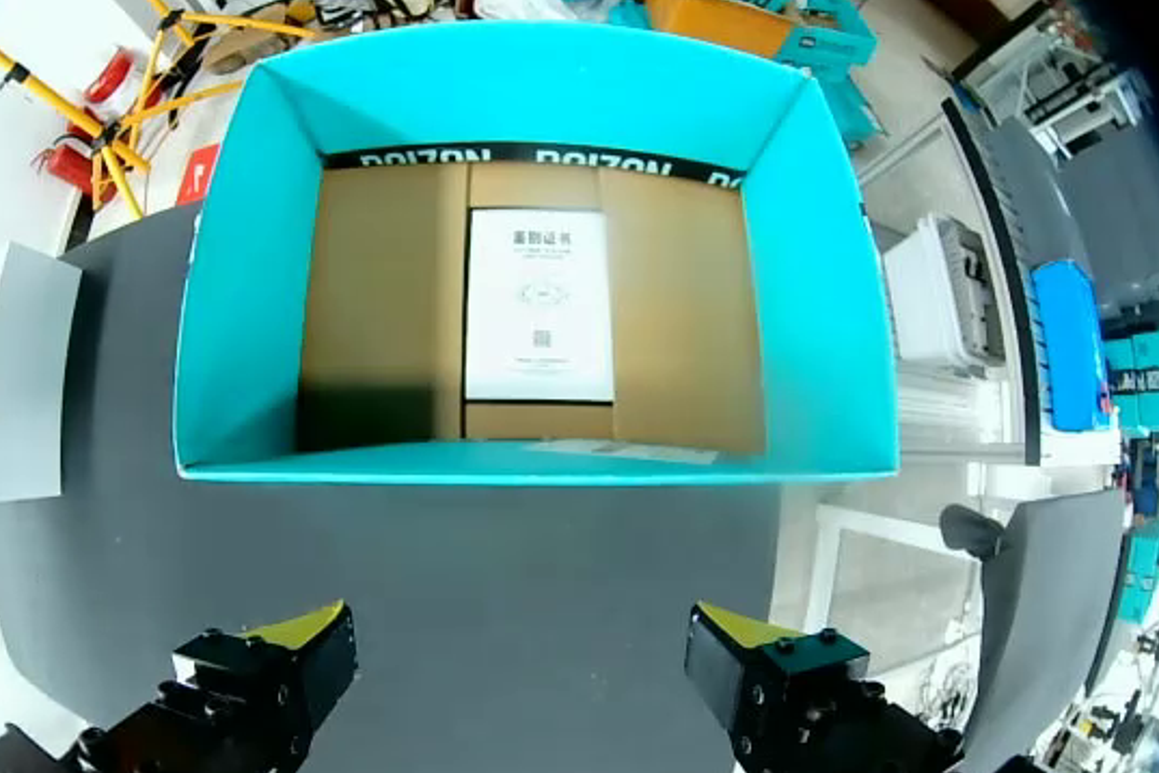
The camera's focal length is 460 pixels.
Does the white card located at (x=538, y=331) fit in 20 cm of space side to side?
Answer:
yes
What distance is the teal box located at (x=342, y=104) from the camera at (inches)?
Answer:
approx. 10 in
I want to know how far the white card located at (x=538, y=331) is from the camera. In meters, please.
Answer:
approx. 0.35 m
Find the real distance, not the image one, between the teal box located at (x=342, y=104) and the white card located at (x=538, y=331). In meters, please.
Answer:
approx. 0.25 m
